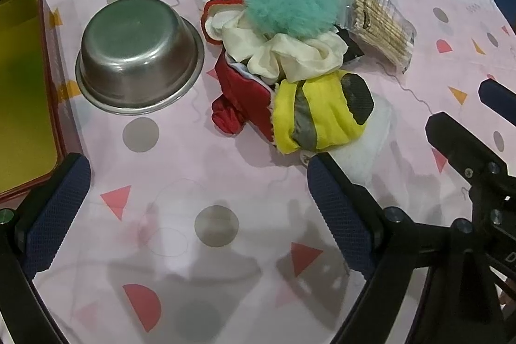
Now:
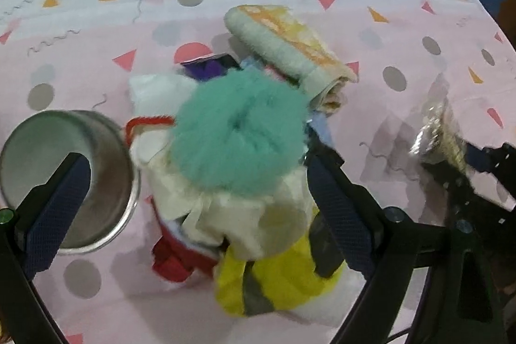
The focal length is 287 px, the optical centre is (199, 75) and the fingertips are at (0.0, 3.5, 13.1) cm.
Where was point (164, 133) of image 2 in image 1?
[234, 11]
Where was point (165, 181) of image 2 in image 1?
[238, 33]
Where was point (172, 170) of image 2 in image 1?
[243, 28]
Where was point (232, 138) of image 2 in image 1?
out of view
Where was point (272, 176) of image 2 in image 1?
[319, 28]
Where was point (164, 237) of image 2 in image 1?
[223, 94]
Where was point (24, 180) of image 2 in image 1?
[111, 41]
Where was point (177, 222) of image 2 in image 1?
[242, 63]
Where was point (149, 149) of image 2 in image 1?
[222, 21]
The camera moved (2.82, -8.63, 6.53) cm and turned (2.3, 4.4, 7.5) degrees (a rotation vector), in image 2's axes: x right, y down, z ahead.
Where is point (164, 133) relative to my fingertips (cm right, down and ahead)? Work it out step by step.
Match in image 1: (234, 11)
Lens distortion: small
With the camera's turn undone = (234, 11) rotated by (-2.3, -4.4, -7.5) degrees = (204, 21)
Parallax in y = 21 − 133 = -112 px
Pixels from centre = 21 − 75 = -54 px
Depth = (focal length × move down − pixels from centre × move ahead) ÷ parallax = (287 × (-8.63) − (-54) × 6.53) ÷ (-112) = (-2476.81 − (-352.62)) ÷ (-112) = -2124.19 ÷ (-112) = 19.0 cm
Right of the camera = (x − centre x) × depth ÷ focal length = (164 − 199) × 19.0 ÷ 287 = -2.3 cm
Down from the camera = (y − centre y) × depth ÷ focal length = (133 − 75) × 19.0 ÷ 287 = 3.8 cm
Offset = (right, down, depth) − fingertips = (-2.3, 3.8, 19.0) − (0.0, 3.5, 13.1) = (-2.3, 0.3, 5.9) cm
Between the fingers? no
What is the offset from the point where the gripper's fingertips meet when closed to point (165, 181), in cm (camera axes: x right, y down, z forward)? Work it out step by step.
Match in image 1: (238, 33)
Lens distortion: small
With the camera's turn undone = (238, 33) rotated by (-2.3, -4.4, -7.5) degrees = (211, 42)
Parallax in y = 42 − 181 = -139 px
Pixels from centre = 42 − 75 = -33 px
Depth = (focal length × move down − pixels from centre × move ahead) ÷ parallax = (287 × (-8.63) − (-33) × 6.53) ÷ (-139) = (-2476.81 − (-215.49)) ÷ (-139) = -2261.32 ÷ (-139) = 16.3 cm
Right of the camera ≈ -2.0 cm
Down from the camera ≈ 6.3 cm
Offset = (right, down, depth) − fingertips = (-2.0, 6.3, 16.3) − (0.0, 3.5, 13.1) = (-2.0, 2.8, 3.2) cm
Between the fingers? no
